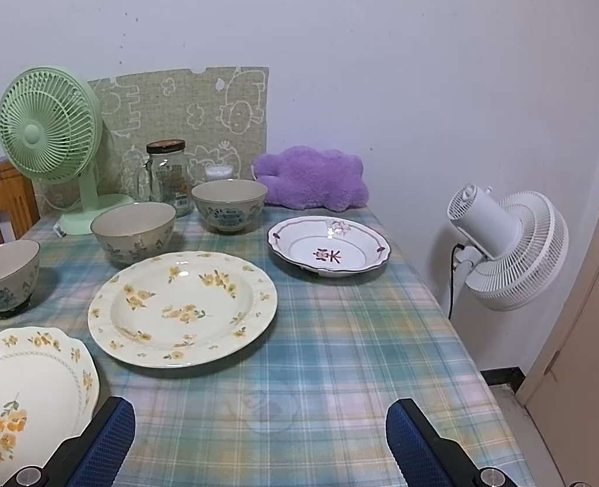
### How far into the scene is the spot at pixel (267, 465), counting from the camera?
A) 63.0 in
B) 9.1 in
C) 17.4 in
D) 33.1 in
B

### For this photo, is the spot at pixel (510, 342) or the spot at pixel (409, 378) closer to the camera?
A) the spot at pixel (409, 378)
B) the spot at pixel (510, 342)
A

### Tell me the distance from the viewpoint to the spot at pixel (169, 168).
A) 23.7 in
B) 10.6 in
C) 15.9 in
A

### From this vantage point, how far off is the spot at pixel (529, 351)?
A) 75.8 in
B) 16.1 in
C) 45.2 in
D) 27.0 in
C

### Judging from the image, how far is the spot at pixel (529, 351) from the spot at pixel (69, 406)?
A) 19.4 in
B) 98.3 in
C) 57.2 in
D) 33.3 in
C

